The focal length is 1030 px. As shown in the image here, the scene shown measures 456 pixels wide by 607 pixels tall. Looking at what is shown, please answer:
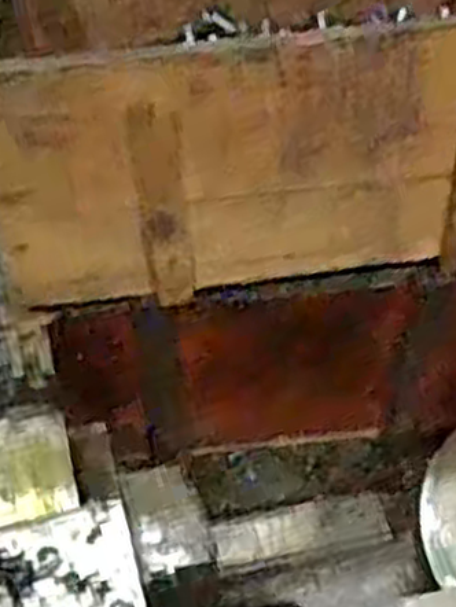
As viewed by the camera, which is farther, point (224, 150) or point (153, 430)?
point (153, 430)

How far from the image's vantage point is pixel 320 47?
506mm

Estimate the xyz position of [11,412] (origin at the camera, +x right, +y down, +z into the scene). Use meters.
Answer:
(-0.118, 0.060, 0.565)

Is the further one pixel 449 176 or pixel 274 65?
pixel 449 176

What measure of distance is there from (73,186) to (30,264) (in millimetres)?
51

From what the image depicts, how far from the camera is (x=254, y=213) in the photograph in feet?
1.878

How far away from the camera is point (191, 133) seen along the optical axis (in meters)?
0.528

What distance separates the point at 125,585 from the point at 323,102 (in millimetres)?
256

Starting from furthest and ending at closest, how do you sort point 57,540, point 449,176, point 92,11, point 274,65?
point 92,11
point 449,176
point 274,65
point 57,540

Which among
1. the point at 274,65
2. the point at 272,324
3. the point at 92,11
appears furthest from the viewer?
the point at 92,11

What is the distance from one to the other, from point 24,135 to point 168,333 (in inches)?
7.35

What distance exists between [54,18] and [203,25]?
0.100 metres

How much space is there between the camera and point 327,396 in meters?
0.695

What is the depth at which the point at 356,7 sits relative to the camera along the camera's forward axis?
74.9 centimetres

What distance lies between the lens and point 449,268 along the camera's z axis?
61.5cm

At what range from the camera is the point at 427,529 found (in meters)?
0.526

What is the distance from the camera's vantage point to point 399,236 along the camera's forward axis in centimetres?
60.2

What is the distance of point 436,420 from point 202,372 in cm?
16.5

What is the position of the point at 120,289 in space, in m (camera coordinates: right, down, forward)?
(-0.061, -0.007, 0.590)

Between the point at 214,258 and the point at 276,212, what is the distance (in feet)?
0.142

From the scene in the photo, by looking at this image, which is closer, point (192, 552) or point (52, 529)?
point (52, 529)

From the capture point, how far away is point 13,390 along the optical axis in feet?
1.862

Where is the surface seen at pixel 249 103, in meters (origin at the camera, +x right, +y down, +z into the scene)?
(0.011, -0.097, 0.522)
